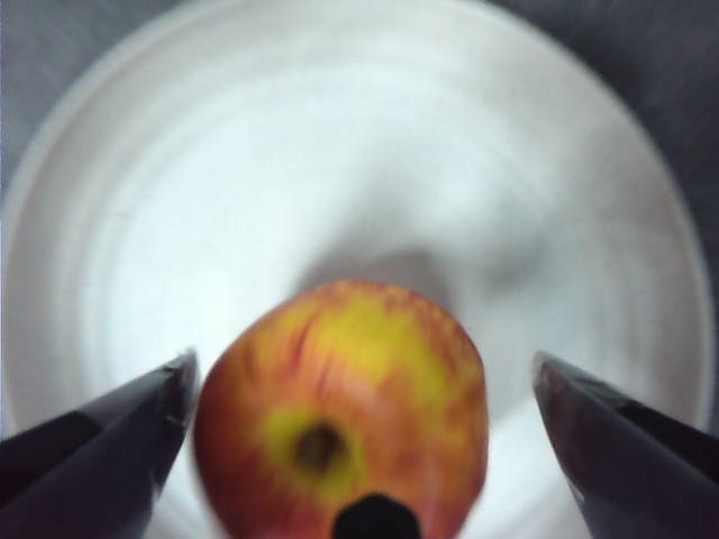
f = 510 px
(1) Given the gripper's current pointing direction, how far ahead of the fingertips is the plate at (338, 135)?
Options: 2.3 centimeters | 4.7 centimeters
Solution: 4.7 centimeters
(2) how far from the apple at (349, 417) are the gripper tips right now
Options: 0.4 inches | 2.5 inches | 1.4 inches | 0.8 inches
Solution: 1.4 inches
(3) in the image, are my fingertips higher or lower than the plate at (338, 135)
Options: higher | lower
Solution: lower
